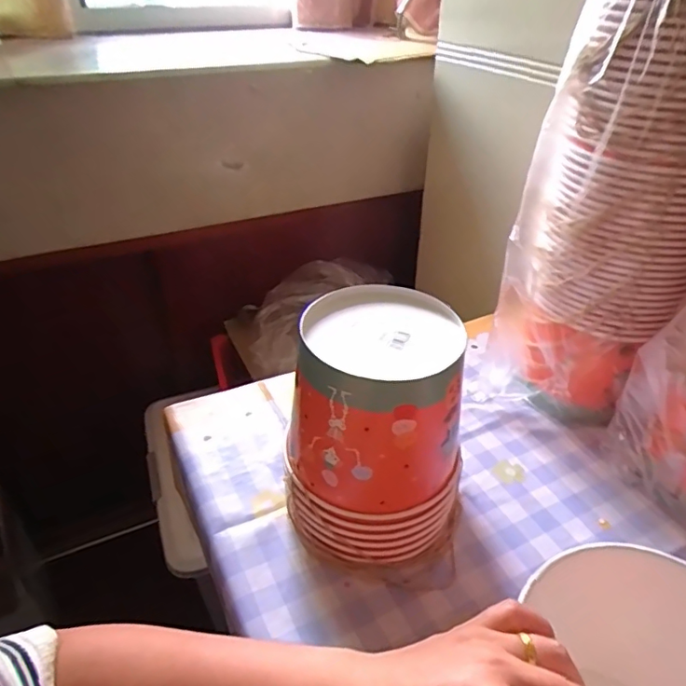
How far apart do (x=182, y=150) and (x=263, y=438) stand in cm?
66.7

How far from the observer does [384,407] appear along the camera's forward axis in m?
0.386

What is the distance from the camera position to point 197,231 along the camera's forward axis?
975 mm

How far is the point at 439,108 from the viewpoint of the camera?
3.508ft

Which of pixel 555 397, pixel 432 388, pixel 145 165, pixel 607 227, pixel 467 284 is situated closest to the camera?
pixel 432 388

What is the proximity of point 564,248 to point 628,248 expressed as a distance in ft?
0.189

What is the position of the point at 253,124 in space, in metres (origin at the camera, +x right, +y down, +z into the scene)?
(-0.166, -0.401, 0.980)

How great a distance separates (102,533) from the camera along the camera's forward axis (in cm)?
129.4

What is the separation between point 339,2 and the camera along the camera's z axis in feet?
5.577

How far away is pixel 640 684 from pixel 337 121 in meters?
1.010

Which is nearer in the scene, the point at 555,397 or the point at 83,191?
the point at 555,397

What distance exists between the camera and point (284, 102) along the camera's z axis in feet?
3.219

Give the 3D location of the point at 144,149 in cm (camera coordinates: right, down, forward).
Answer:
(-36.6, -35.7, 98.4)

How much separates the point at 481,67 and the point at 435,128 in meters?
0.141

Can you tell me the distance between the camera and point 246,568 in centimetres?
46.7

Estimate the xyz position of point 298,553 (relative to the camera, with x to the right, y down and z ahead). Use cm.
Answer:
(-4.0, 19.0, 48.1)

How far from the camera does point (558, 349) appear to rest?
1.906 feet

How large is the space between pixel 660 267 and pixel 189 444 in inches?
19.83

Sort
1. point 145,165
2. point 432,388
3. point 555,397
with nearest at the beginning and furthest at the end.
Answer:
point 432,388 → point 555,397 → point 145,165

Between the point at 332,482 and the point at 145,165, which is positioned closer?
the point at 332,482

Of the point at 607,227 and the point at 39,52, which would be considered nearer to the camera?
the point at 607,227

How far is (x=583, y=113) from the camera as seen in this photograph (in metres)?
0.476

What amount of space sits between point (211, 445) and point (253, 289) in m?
0.553
